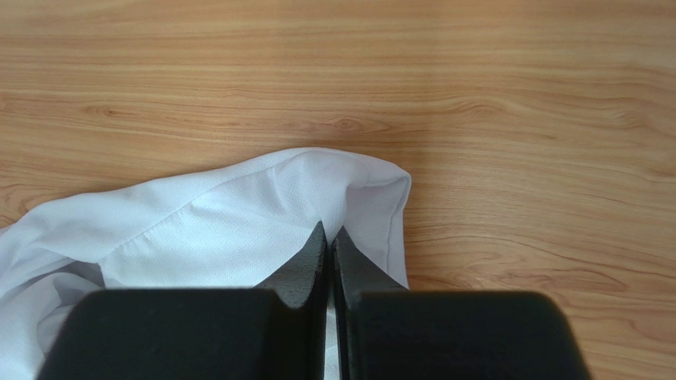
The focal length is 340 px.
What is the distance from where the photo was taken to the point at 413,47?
0.514 ft

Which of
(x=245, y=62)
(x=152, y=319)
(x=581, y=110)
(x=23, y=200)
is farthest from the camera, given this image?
(x=23, y=200)

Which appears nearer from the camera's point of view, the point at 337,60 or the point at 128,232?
the point at 337,60

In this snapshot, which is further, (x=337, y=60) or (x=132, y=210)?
(x=132, y=210)

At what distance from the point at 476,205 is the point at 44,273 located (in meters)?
0.266

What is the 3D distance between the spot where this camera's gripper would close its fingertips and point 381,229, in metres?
0.030

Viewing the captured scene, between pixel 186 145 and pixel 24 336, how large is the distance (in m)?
0.151

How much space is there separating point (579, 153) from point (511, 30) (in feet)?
0.202

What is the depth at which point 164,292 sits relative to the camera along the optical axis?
0.034 m

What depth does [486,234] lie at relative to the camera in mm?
164

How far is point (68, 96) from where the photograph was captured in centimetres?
20.9

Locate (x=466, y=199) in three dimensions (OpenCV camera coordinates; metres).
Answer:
(0.064, 0.005, 0.163)

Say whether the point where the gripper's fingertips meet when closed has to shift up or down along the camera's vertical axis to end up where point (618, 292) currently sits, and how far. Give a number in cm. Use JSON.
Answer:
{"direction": "down", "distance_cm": 3.0}

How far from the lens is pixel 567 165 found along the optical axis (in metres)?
0.150

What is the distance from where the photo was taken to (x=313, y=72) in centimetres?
17.0

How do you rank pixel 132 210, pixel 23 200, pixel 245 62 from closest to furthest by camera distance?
pixel 245 62, pixel 132 210, pixel 23 200

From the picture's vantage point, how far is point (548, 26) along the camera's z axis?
14.2cm

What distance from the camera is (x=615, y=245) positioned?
0.151 metres

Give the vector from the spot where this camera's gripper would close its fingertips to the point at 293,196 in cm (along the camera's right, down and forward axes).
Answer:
(-2.0, -1.4, 2.5)

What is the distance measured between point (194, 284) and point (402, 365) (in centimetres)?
20.0

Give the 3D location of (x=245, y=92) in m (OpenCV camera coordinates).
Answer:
(-0.047, -0.051, 0.181)

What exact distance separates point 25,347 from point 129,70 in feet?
0.576

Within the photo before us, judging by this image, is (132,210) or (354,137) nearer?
(354,137)

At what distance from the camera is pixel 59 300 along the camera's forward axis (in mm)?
212

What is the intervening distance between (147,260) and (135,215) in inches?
1.14

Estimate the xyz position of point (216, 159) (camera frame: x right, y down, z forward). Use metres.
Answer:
(-0.066, -0.017, 0.192)

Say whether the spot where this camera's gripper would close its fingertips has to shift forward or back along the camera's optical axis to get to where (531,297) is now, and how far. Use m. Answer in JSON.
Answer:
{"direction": "back", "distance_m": 0.116}
